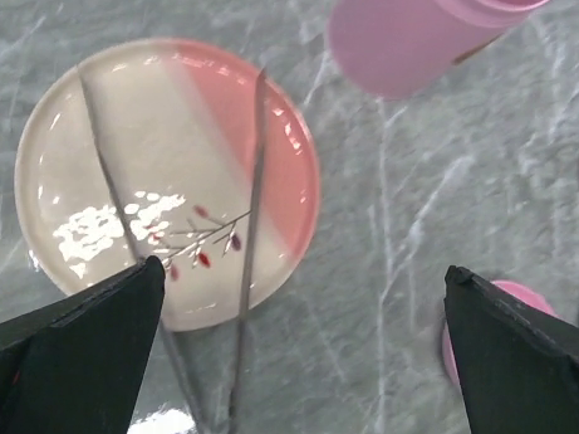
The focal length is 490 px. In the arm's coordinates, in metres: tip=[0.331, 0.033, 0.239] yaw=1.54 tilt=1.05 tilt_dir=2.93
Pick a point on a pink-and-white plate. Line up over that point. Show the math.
Pink-and-white plate: at (162, 126)
Where the gripper would land: (225, 282)
Offset right in the picture: about -0.049 m
Offset up in the picture: about 0.112 m
Picture right, in the arm's axes = (cos(yaw), sin(yaw)) = (cos(1.54), sin(1.54)) = (0.031, 1.000)
Picture up, in the arm's axes = (-sin(yaw), cos(yaw)) = (-1.000, 0.031)
Move = offset right * picture right + offset up * picture up = -0.049 * (0.031, 1.000) + 0.112 * (-1.000, 0.031) = (-0.114, -0.046) m
Target = tip + move = (0.331, 0.033) + (-0.114, -0.046) = (0.217, -0.013) m
Distance to move = sqrt((-0.114)^2 + (-0.046)^2) = 0.123 m
Lined up already (within 0.02 m)? 0.123 >= 0.02, so no
